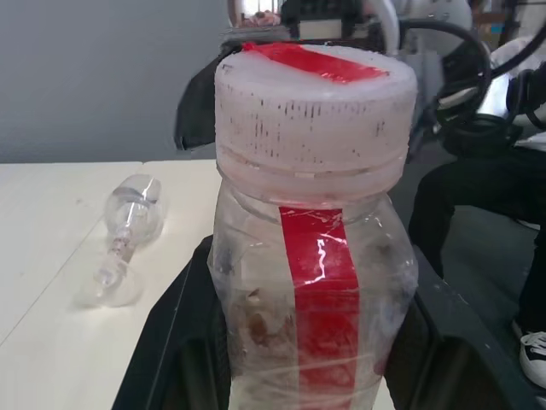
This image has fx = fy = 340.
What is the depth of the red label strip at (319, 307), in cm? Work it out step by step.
True size ≈ 1.1 cm
Endpoints: (296, 310), (359, 303)
Size in pixels = √((359 - 296)² + (310 - 303)²) = 63 px
Distance = focal length · true size / size in pixels = 340 · 1.1 / 63 = 5.9 cm
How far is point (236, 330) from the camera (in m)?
0.065
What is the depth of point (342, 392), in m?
0.071
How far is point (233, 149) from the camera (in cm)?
6.0
